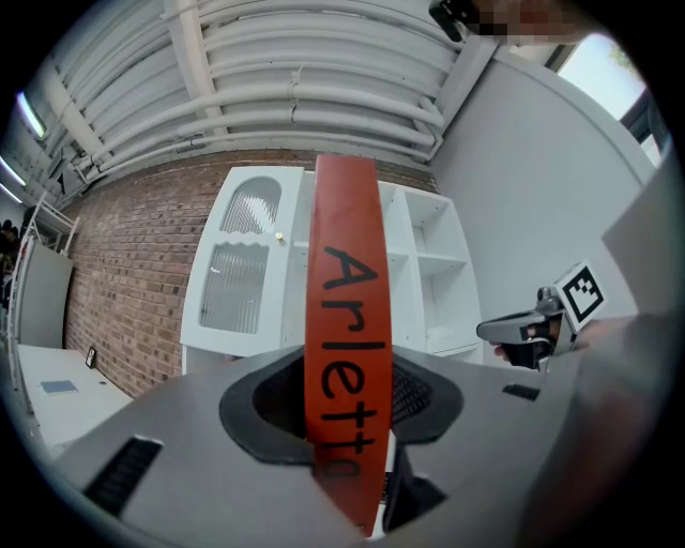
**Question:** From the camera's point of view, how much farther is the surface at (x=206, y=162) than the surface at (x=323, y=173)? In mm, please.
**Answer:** About 817 mm.

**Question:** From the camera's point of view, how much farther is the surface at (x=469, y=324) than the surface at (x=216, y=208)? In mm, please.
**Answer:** About 87 mm.

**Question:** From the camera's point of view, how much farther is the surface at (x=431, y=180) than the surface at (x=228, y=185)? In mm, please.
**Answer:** About 725 mm.

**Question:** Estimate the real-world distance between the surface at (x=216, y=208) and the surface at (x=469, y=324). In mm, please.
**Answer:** About 1042 mm.

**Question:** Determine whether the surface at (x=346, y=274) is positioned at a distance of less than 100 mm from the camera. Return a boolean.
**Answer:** True

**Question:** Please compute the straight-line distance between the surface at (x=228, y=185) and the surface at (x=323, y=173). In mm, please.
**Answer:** About 613 mm.

